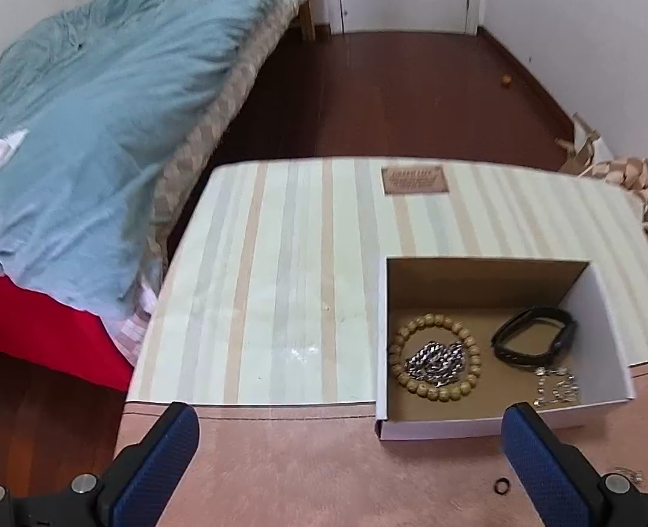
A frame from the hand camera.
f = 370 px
the surface at [354, 111] observed depth: 1386 millimetres
farther-by the surface at [188, 22] vs the surface at [205, 485]: 385 millimetres
Distance (the surface at [205, 485], the surface at [346, 358]): 158 millimetres
the surface at [134, 67] depth from viewpoint: 465 millimetres
range the surface at [354, 111] to the surface at [154, 131]: 1112 millimetres
true distance the surface at [134, 67] to the surface at [181, 298]: 391 millimetres
